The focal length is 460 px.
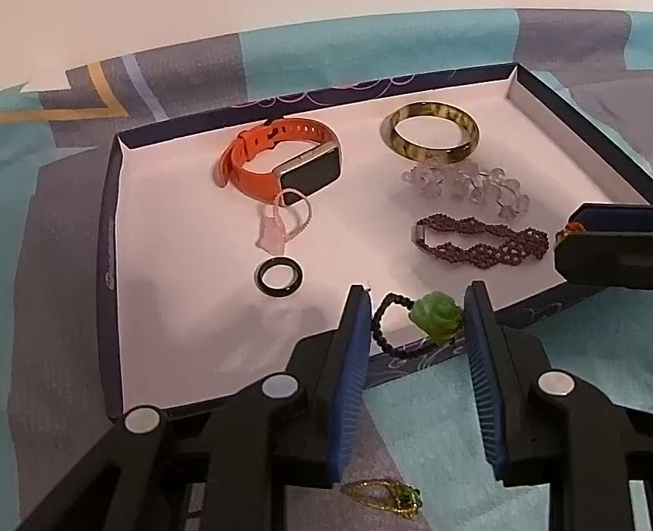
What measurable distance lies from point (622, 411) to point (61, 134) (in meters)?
0.393

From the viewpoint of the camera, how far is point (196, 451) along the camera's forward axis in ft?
0.252

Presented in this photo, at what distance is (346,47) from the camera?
33.9cm

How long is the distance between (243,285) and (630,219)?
0.570ft

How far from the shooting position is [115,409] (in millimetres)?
158

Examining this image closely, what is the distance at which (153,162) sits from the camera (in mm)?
280

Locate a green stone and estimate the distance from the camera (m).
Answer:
(384, 496), 0.163 m

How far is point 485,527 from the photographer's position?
150mm

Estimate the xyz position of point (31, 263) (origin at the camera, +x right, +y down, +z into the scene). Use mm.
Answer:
(-177, 8, 237)

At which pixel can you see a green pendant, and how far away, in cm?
(435, 317), 12.3 cm

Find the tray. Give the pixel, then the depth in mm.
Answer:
[110, 221], 225 mm

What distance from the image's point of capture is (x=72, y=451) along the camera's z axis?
17.1 centimetres

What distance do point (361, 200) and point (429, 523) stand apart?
174 mm

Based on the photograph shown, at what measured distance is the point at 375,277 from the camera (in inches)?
8.92

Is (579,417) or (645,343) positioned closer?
(579,417)

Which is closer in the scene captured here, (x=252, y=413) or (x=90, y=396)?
(x=252, y=413)

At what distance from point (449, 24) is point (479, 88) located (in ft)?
0.266

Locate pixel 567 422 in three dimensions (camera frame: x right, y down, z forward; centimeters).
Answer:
(3.9, 2.8, 6.8)

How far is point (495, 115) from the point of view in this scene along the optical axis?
1.027 ft

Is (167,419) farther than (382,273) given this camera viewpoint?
No
